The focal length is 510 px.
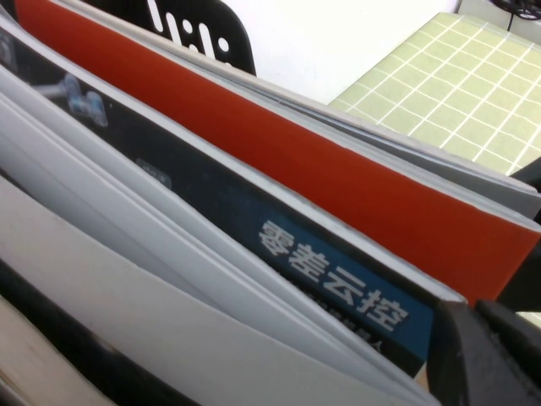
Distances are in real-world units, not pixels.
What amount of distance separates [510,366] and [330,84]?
0.606 meters

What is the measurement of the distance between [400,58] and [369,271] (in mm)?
746

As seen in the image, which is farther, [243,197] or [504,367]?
[243,197]

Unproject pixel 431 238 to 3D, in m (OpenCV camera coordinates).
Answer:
(0.043, 0.008, 0.140)

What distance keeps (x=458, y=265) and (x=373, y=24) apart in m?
0.598

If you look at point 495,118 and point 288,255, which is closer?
point 288,255

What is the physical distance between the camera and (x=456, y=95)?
0.760 m

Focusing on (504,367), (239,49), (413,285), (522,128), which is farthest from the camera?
(522,128)

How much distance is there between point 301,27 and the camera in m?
0.520

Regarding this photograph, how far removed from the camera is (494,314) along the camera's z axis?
104 millimetres

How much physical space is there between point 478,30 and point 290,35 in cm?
53.9

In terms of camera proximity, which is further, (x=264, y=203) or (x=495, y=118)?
(x=495, y=118)

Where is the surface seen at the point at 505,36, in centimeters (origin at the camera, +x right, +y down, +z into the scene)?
(40.4, -29.8, 90.1)

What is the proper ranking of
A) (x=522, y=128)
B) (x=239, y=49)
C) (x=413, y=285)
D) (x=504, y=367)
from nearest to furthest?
(x=504, y=367) < (x=413, y=285) < (x=239, y=49) < (x=522, y=128)

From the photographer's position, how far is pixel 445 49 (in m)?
0.847

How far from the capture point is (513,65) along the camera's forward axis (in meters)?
0.835

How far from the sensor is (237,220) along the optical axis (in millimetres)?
151

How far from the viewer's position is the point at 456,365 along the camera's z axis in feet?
0.311

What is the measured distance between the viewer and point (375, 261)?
0.428 feet

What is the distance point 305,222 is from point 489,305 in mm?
49

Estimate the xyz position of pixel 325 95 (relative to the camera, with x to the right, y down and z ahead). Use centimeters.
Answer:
(6.8, -14.5, 66.3)

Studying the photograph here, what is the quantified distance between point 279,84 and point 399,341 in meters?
0.440

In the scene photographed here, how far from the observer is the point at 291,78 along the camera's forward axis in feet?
1.838
